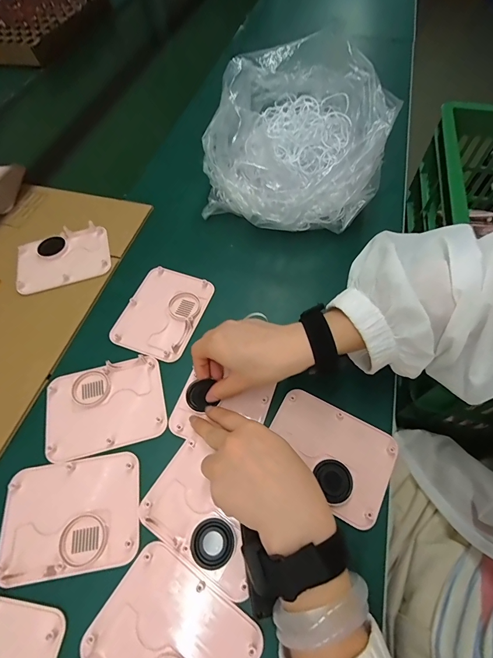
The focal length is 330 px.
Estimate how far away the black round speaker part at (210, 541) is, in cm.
30.4
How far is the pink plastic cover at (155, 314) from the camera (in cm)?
43.1
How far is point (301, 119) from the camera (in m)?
0.405
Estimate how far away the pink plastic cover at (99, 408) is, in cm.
37.0
